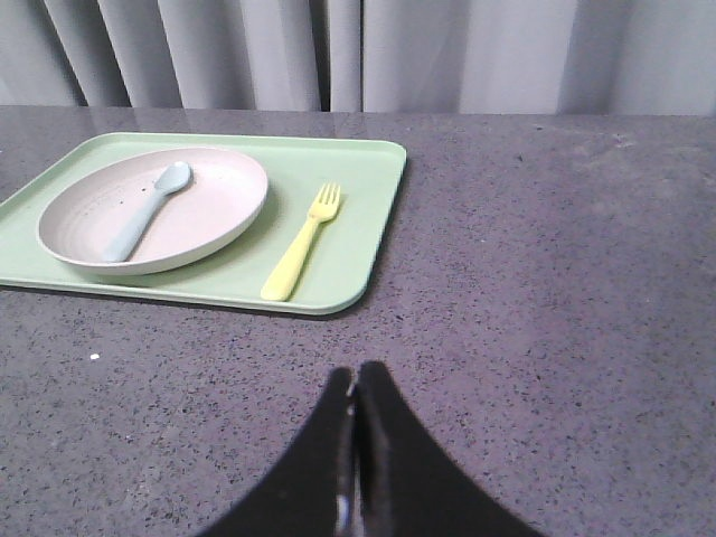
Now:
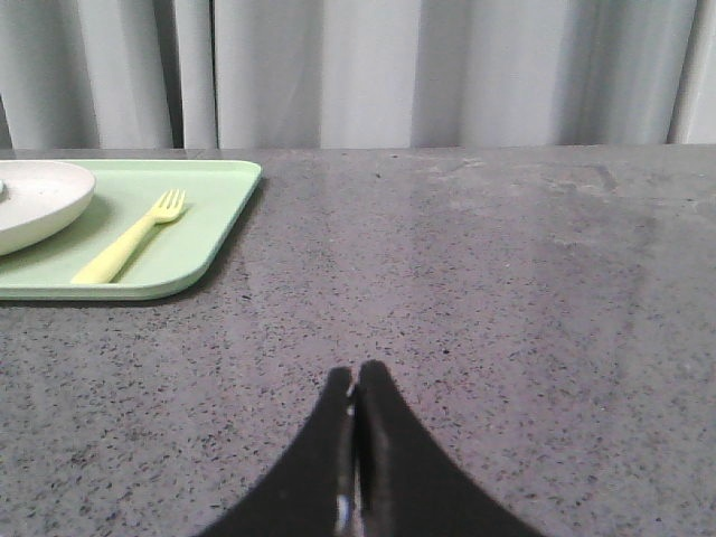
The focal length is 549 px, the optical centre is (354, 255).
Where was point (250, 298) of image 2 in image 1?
[402, 319]
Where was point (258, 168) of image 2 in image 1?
[404, 151]
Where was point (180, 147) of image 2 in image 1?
[327, 109]
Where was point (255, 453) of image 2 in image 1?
hidden
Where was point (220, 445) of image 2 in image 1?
hidden
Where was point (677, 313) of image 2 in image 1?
out of view
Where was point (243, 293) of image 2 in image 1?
[397, 313]
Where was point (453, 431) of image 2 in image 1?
[578, 492]
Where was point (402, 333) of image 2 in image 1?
[538, 378]
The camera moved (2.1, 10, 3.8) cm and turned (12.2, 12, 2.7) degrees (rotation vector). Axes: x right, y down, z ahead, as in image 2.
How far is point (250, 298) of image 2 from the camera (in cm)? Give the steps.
Match in image 1: (402, 319)
Lens distortion: small
Corrected for the turn = (402, 319) rotated by (-12.2, -12, -2.7) degrees = (292, 444)
Disparity in y = 444 − 298 = 146 px
Pixels from centre = 444 − 255 = 189 px
Depth = (focal length × move down − pixels from centre × move ahead) ÷ disparity = (549 × 10 − 189 × 3.8) ÷ 146 = (5490 − 718.2) ÷ 146 = 4771.8 ÷ 146 = 32.7 cm
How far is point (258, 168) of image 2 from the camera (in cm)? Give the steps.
Match in image 1: (404, 151)
Lens distortion: small
Corrected for the turn = (404, 151) rotated by (-12.2, -12, -2.7) degrees = (286, 270)
Disparity in y = 270 − 168 = 102 px
Pixels from centre = 270 − 255 = 15 px
Depth = (focal length × move down − pixels from centre × move ahead) ÷ disparity = (549 × 10 − 15 × 3.8) ÷ 102 = (5490 − 57) ÷ 102 = 5433 ÷ 102 = 53.3 cm
